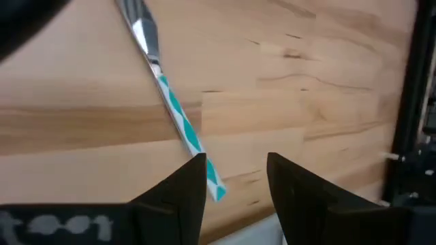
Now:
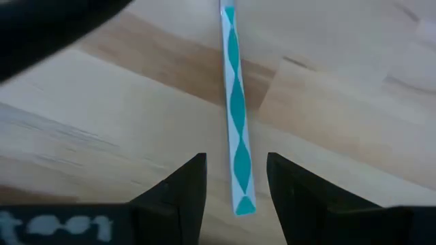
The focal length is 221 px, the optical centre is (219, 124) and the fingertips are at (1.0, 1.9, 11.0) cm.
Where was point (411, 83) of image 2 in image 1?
[270, 76]
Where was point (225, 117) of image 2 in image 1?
[184, 144]
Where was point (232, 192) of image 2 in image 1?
[208, 186]
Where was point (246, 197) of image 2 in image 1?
[219, 186]
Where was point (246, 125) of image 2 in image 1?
[199, 142]
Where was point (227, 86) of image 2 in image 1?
[179, 124]
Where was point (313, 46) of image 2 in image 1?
[216, 77]
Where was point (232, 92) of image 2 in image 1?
[184, 126]
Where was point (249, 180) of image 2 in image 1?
[215, 175]
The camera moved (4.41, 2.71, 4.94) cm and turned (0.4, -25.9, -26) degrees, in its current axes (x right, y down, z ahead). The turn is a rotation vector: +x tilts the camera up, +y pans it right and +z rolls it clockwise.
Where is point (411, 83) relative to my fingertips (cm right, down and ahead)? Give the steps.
Match in image 1: (270, 76)
Lens distortion: small
With the camera's turn undone = (270, 76) rotated by (-0.4, 25.9, 26) degrees = (416, 126)
Parallax in y = 126 - 83 = 43 px
Pixels from centre = 126 - 124 = 2 px
Depth = (focal length * move down - pixels from centre * move ahead) / parallax = (221 * 2.71 - 2 * 4.94) / 43 = (598.91 - 9.88) / 43 = 589.03 / 43 = 13.7 cm
Right of the camera ~ 12.1 cm
Down from the camera ~ -2.6 cm
Offset = (right, down, depth) - fingertips = (12.1, -2.6, 13.7) - (1.0, 1.9, 11.0) = (11.1, -4.5, 2.7) cm
Between the fingers? no
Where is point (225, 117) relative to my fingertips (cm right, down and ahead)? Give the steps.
Match in image 1: (184, 144)
Lens distortion: small
With the camera's turn undone = (184, 144) rotated by (-0.4, 25.9, 26) degrees = (277, 151)
Parallax in x = 277 - 225 = 52 px
Pixels from centre = 277 - 219 = 58 px
Depth = (focal length * move right - pixels from centre * move ahead) / parallax = (221 * 4.41 - 58 * 4.94) / 52 = (974.61 - 286.52) / 52 = 688.09 / 52 = 13.2 cm
Right of the camera = (x - centre x) * depth / focal length = (225 - 219) * 13.2 / 221 = 0.4 cm
Down from the camera = (y - centre y) * depth / focal length = (117 - 124) * 13.2 / 221 = -0.4 cm
Offset = (right, down, depth) - fingertips = (0.4, -0.4, 13.2) - (1.0, 1.9, 11.0) = (-0.6, -2.3, 2.2) cm
Between the fingers? no
